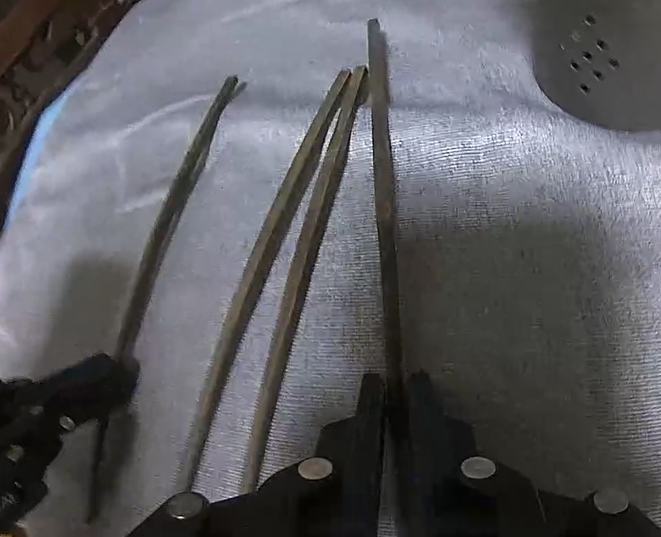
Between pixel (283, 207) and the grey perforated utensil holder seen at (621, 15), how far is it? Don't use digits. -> Fifteen centimetres.
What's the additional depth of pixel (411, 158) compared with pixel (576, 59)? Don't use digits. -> Four centimetres.
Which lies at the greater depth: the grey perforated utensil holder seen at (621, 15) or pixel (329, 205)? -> Pixel (329, 205).
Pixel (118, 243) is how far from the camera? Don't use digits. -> Twenty-two centimetres.
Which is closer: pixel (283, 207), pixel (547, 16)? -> Pixel (547, 16).
